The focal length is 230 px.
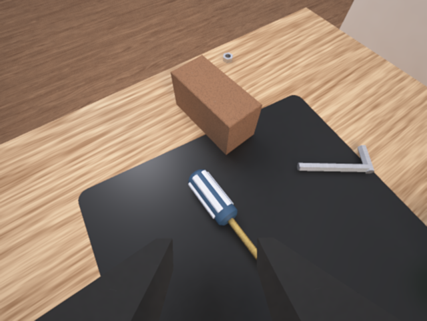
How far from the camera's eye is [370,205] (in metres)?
0.23

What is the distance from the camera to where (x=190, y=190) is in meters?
0.23

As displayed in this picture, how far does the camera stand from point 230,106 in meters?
0.22

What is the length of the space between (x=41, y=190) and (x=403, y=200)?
0.37 m

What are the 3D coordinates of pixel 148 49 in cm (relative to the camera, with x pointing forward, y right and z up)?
(144.1, -40.9, 69.8)

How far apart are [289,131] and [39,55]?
1.72 m

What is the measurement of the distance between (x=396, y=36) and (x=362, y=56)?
0.22 metres

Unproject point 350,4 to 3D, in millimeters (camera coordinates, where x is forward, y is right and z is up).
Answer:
(1713, 1024, 1164)

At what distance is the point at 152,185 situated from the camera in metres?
0.24

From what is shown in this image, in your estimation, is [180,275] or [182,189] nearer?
[180,275]

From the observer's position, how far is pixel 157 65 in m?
1.37

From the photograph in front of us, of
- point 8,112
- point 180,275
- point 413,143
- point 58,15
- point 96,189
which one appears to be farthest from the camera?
point 58,15

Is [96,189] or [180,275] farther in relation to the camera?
[96,189]

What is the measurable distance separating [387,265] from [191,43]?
155.0cm

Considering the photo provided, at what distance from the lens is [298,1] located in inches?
67.69

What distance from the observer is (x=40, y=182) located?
23.7 centimetres

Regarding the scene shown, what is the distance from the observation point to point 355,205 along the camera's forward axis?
23.0 centimetres

